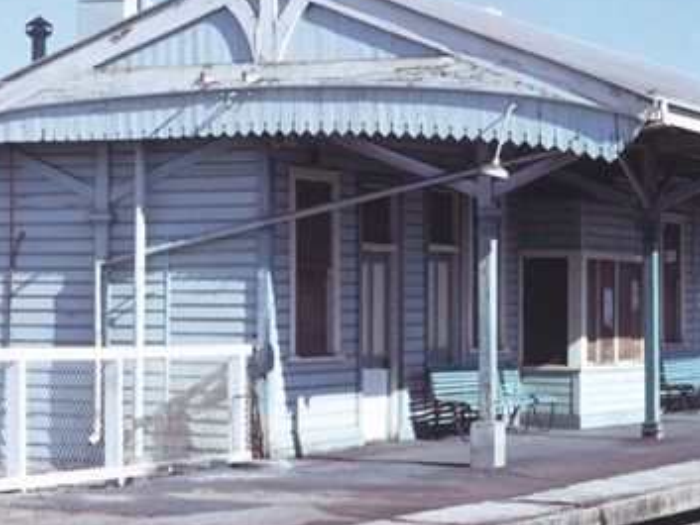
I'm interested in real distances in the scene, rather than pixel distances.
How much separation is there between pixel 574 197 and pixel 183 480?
614 centimetres

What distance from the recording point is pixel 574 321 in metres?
17.5

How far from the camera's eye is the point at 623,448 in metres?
14.9

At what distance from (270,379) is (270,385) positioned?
5 cm

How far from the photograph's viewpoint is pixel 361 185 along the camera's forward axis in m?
15.4

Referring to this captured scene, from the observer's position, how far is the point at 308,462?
14.0 meters

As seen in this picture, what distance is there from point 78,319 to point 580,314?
5.28 meters

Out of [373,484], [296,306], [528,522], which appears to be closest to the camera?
[528,522]

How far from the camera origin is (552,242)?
695 inches

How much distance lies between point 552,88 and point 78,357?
4.14 metres

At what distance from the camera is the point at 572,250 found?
17556 mm

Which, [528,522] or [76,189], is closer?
[528,522]

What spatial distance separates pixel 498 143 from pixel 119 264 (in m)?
3.77

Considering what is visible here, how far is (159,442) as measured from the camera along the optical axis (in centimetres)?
1440

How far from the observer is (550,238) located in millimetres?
17650

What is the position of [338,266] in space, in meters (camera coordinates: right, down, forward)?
(-0.10, 0.03, 14.97)

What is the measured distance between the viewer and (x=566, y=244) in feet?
57.7

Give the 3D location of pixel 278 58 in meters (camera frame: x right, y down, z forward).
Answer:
(-0.61, -1.75, 14.38)

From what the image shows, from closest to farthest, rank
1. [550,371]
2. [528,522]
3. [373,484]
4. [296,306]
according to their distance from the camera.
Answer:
[528,522] → [373,484] → [296,306] → [550,371]

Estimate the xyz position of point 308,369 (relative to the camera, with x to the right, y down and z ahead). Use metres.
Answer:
(-0.35, 0.92, 14.63)

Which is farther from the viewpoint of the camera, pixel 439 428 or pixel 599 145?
pixel 439 428

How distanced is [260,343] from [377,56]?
2.60 meters

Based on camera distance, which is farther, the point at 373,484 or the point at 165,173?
the point at 165,173
